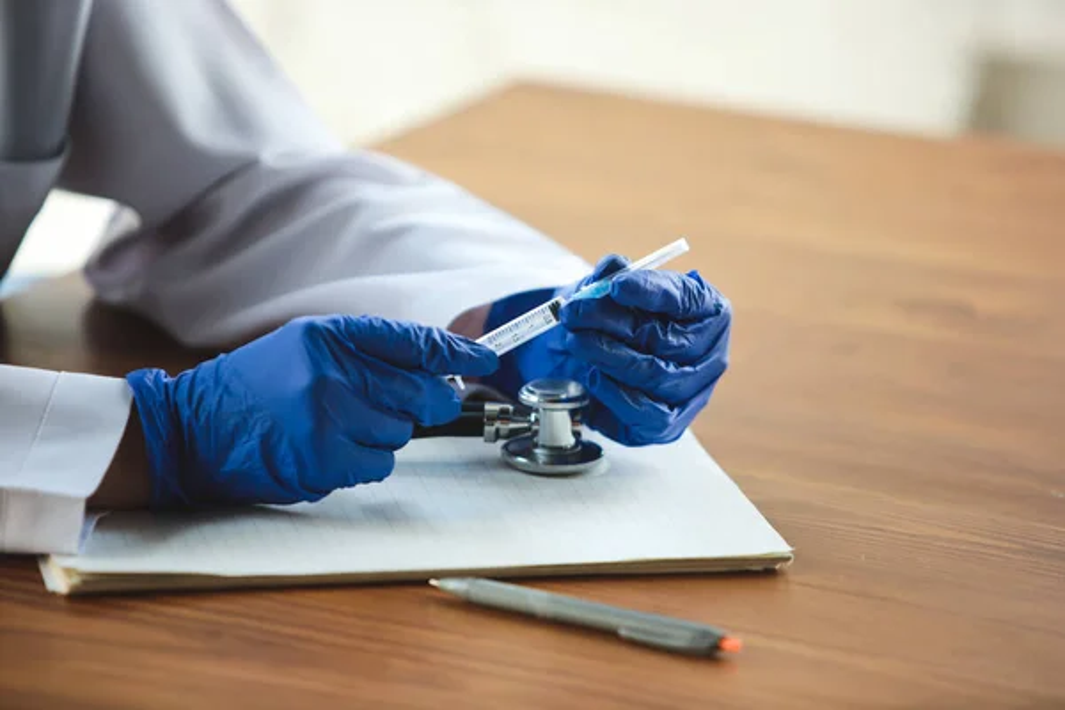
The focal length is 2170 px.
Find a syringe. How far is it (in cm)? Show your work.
Position in the image: (554, 306)
Edges: (451, 378), (686, 240)
Size in pixels = sqrt((686 - 451)^2 + (378 - 240)^2) = 273 px
Real size ≈ 10.5 cm
Distance from the camera = focal length * real size / size in pixels = 2170 * 10.5 / 273 = 83.5 cm
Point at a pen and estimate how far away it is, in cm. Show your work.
Position in the image: (593, 616)
Edges: (430, 581), (739, 648)
Size in pixels = sqrt((739 - 430)^2 + (648 - 581)^2) = 316 px
Real size ≈ 10.7 cm
Distance from the camera = focal length * real size / size in pixels = 2170 * 10.7 / 316 = 73.5 cm
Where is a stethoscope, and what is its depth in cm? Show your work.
Position in the image: (531, 428)
Edges: (416, 428), (602, 449)
Size in pixels = sqrt((602 - 416)^2 + (449 - 428)^2) = 187 px
Real size ≈ 7.4 cm
Distance from the camera = focal length * real size / size in pixels = 2170 * 7.4 / 187 = 85.9 cm
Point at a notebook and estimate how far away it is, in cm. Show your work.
Position in the image: (446, 529)
Edges: (41, 561), (755, 508)
Size in pixels = sqrt((755 - 41)^2 + (561 - 508)^2) = 716 px
Real size ≈ 26.0 cm
Distance from the camera = focal length * real size / size in pixels = 2170 * 26.0 / 716 = 78.8 cm
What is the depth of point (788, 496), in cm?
86.0
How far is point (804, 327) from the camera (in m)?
1.061
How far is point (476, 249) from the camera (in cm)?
95.6
